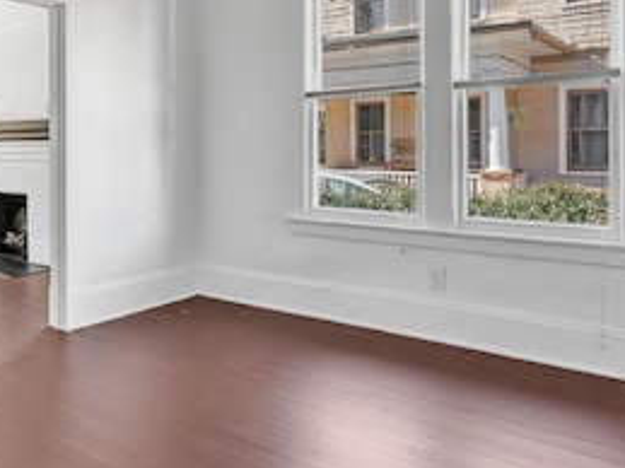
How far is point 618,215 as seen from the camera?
3548 mm

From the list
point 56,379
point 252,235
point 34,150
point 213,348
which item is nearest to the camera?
point 56,379

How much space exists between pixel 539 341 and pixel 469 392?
26.1 inches

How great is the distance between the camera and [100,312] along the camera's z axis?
4244 millimetres

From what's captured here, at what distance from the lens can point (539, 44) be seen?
362 centimetres

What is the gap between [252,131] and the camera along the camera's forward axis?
4675 millimetres

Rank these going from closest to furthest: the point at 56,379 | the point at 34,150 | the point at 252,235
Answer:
the point at 56,379
the point at 252,235
the point at 34,150

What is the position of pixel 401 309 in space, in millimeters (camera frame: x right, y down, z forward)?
(508, 437, 4195)

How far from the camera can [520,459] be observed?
2.72 meters

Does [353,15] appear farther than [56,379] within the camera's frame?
Yes

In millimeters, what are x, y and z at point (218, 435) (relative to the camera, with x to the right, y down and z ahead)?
(-415, 814, 2758)

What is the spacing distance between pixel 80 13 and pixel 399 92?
6.99ft

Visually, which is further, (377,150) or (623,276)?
(377,150)

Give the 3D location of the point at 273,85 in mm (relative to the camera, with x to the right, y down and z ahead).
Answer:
(-301, -1083, 4518)

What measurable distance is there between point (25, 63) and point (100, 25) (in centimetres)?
270

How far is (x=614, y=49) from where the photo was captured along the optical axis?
3.44 m

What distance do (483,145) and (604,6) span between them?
37.3 inches

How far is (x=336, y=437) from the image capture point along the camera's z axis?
111 inches

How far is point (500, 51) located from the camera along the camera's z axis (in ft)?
12.2

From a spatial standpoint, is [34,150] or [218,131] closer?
[218,131]

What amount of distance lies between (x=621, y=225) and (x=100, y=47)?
10.7 ft

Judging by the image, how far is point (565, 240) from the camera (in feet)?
11.9

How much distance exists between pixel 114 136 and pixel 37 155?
7.62ft
